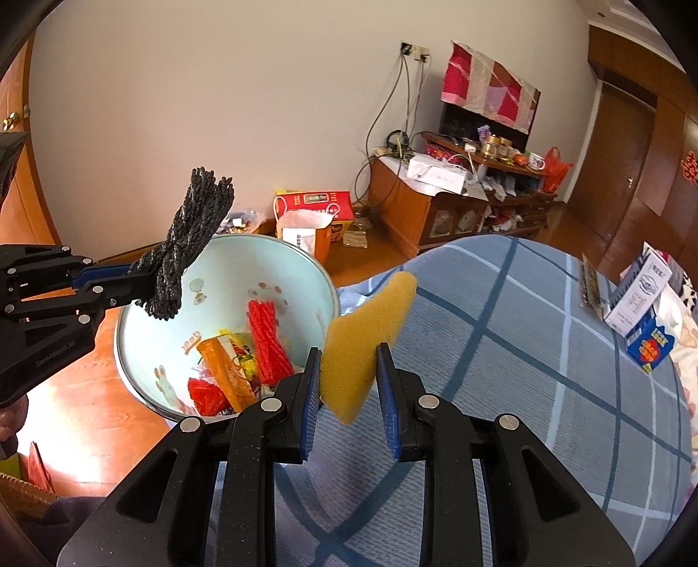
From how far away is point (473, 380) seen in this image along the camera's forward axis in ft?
0.590

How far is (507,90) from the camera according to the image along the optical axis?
3.550 feet

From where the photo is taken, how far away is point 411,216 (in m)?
1.199

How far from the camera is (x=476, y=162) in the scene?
1.122 meters

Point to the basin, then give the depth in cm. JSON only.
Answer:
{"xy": [227, 271], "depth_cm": 32.2}

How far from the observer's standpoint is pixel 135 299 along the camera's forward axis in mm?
139

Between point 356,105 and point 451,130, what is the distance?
1.823ft

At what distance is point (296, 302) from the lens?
33.2 cm

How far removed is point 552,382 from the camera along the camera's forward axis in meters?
0.183

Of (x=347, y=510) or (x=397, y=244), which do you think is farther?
(x=397, y=244)

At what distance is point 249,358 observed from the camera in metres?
0.329

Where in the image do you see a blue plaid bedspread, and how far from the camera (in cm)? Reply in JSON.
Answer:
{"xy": [524, 371], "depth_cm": 19.1}

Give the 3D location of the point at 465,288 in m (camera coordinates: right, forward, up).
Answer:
(0.122, 0.255, -0.002)

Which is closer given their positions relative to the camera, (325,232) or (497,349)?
(497,349)

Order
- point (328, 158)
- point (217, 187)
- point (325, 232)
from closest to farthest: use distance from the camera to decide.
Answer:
point (217, 187), point (325, 232), point (328, 158)

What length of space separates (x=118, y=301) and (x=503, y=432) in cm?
19.5

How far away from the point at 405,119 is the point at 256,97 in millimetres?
792

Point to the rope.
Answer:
(192,231)

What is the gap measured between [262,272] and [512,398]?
0.308 m

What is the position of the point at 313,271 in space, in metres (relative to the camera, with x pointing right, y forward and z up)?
(-0.033, 0.280, 0.016)
